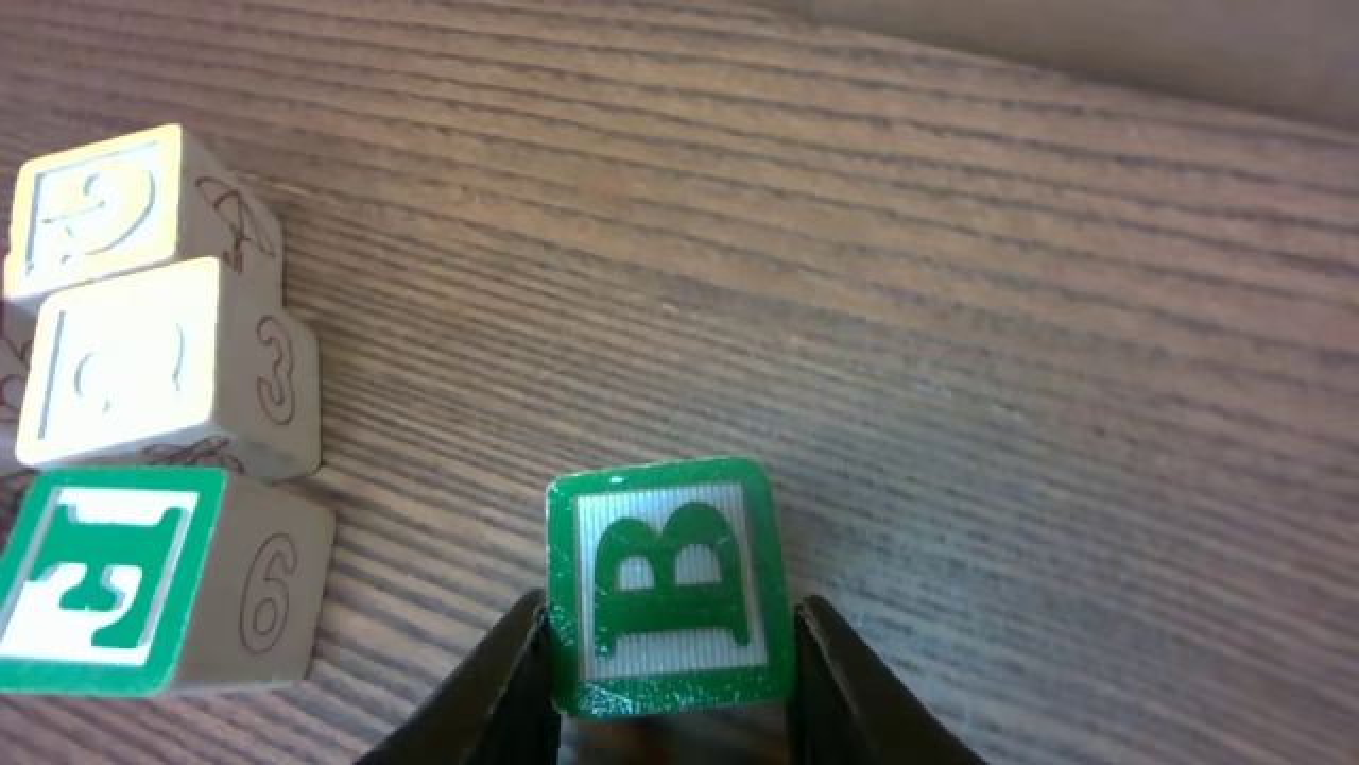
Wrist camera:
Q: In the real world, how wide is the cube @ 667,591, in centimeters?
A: 2.9 centimetres
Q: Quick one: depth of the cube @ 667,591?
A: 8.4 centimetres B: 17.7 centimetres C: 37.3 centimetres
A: A
